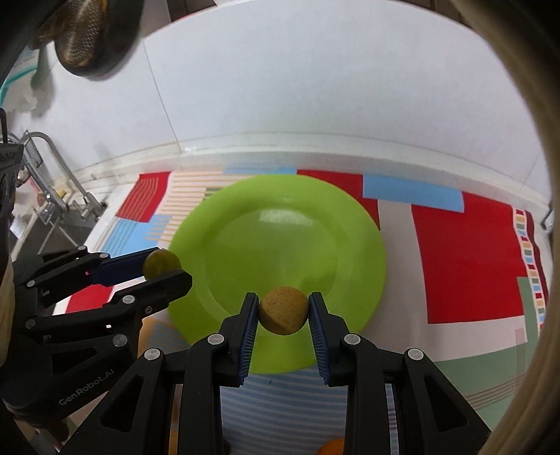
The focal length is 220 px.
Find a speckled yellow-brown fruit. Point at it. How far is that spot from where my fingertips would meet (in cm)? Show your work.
Where the fingertips would meet: pixel (285, 300), depth: about 12.9 cm
Speckled yellow-brown fruit: pixel (284, 308), depth: about 10.7 cm
Ahead = object depth - fingertip depth = 10.7 - 12.9 = -2.2 cm
Right of the fingertips: about 0.0 cm
Down from the fingertips: about -0.2 cm
Total distance = sqrt(ahead^2 + right^2 + down^2) = sqrt((-2.2)^2 + 0.0^2 + (-0.2)^2) = 2.2 cm
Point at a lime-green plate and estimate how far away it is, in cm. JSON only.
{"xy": [265, 232], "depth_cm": 23.2}
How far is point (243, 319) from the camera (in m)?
0.10
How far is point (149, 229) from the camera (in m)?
0.27
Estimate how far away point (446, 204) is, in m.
0.23
